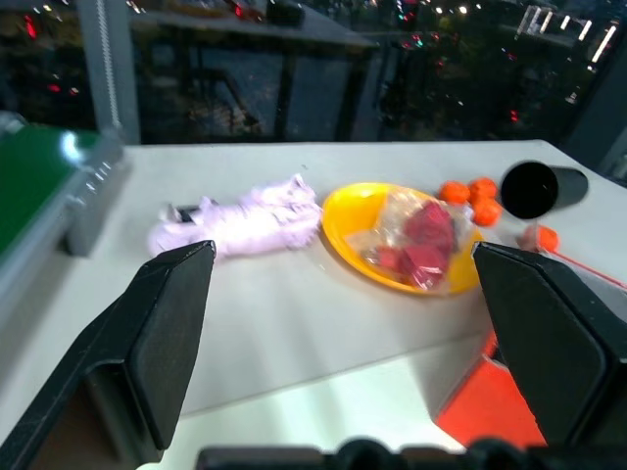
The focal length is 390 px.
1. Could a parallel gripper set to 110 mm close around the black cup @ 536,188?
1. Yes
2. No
1
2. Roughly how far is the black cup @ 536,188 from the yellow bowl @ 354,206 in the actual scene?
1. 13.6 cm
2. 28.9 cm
2
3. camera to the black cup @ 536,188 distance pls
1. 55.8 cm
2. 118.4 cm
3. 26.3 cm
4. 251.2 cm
1
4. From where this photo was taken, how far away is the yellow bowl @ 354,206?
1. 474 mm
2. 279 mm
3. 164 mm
1
